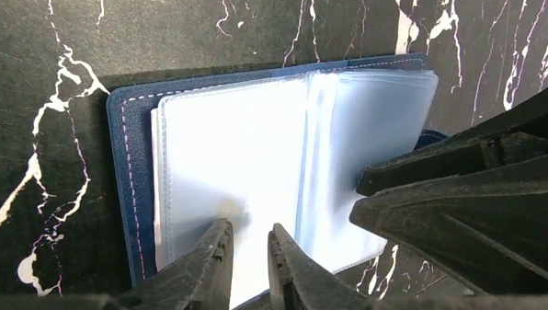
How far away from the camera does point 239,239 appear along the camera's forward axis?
0.158 m

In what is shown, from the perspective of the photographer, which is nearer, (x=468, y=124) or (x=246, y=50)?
(x=246, y=50)

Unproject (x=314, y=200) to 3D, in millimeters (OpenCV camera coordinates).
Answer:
(18, 20, 176)

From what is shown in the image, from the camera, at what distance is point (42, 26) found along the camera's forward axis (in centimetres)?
9.9

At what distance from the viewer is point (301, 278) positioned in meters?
0.088

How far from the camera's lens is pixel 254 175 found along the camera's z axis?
0.498 ft

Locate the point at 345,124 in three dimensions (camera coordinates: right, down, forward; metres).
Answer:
(0.030, -0.013, 0.171)

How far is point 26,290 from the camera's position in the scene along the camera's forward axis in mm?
114

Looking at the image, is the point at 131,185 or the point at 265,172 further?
the point at 265,172

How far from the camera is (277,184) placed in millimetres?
161

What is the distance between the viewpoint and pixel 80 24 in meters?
0.105

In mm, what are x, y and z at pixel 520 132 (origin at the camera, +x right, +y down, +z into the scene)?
(97, -8, 161)

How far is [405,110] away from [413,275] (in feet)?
0.495

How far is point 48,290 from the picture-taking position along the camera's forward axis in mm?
119

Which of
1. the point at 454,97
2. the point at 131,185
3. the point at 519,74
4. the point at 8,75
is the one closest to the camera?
the point at 8,75

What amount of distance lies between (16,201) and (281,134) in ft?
0.299

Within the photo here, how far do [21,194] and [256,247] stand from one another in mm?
91

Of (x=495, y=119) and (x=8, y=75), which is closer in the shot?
(x=8, y=75)

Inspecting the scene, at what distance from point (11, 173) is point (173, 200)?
0.048 metres

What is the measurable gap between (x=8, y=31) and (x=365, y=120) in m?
0.133

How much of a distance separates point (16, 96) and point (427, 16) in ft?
0.591

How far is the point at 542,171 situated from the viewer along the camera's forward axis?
0.129 m

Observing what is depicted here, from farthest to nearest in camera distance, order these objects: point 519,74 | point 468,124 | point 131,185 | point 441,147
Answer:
point 519,74 → point 468,124 → point 441,147 → point 131,185
